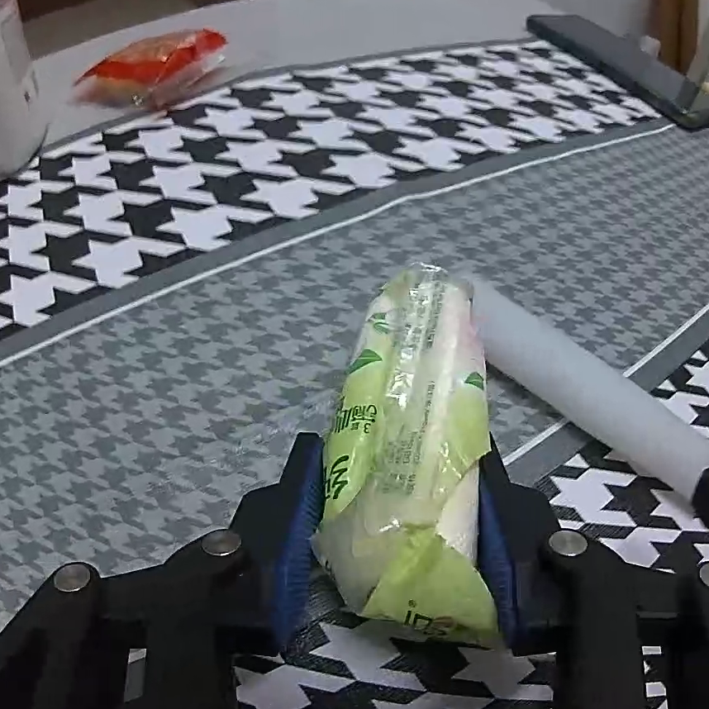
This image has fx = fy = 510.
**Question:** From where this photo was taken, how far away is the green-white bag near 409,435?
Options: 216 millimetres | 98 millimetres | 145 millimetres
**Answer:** 98 millimetres

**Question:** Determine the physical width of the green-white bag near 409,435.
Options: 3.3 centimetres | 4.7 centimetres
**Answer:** 3.3 centimetres

